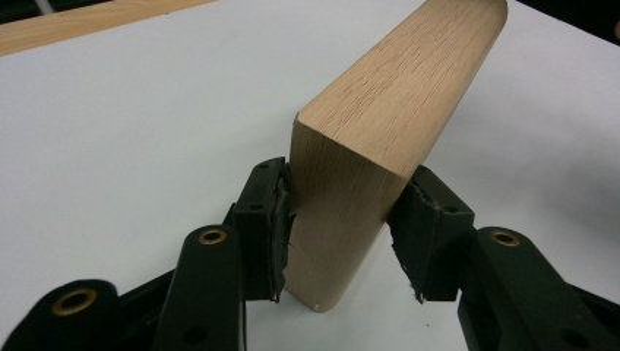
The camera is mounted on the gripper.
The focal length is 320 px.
I need to know if the block at <380, 110> is closer than 5.7 inches to the camera. Answer yes or no. Answer "not visible" if you can't see it.
yes
How far does the camera sit from the point at <116, 182>? A rough figure will do.
8 inches
